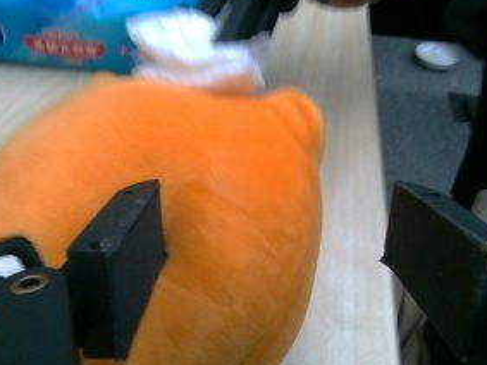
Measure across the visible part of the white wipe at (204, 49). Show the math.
Real span ≈ 4.8 cm
Opposite edges: (132, 37), (264, 60)
Span in the image = √((264 - 132)² + (60 - 37)²) = 134 px
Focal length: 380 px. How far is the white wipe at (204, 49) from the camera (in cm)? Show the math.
Depth = focal length · real span / span in the image = 380 · 4.8 / 134 = 13.6 cm
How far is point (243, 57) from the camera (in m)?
0.129
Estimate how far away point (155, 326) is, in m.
0.100
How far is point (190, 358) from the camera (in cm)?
10.1
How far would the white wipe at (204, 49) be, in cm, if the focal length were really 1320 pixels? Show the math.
Depth = focal length · real span / span in the image = 1320 · 4.8 / 134 = 47.3 cm
